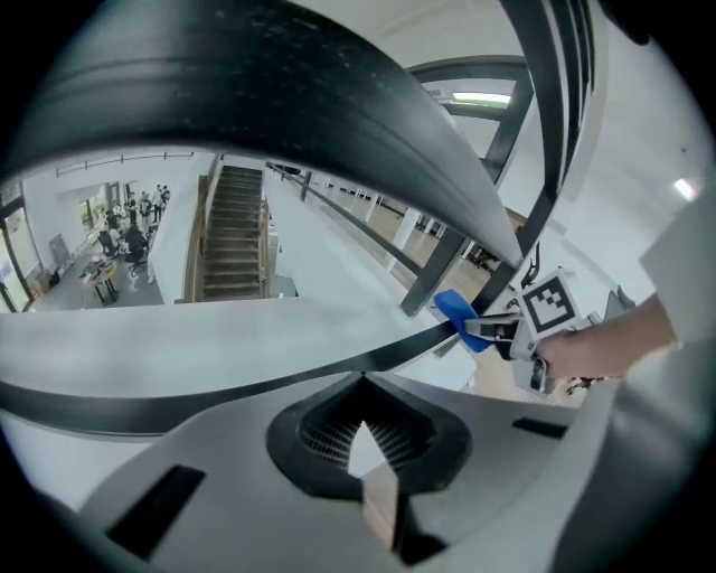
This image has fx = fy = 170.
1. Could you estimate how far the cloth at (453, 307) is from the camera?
In this image, the depth of the cloth at (453, 307) is roughly 32.2cm.
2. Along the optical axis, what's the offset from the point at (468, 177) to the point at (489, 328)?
The difference in camera distance, the point at (489, 328) minus the point at (468, 177), is 8.2cm.
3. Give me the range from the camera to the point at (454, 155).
The picture puts the point at (454, 155) at a depth of 15.5cm.
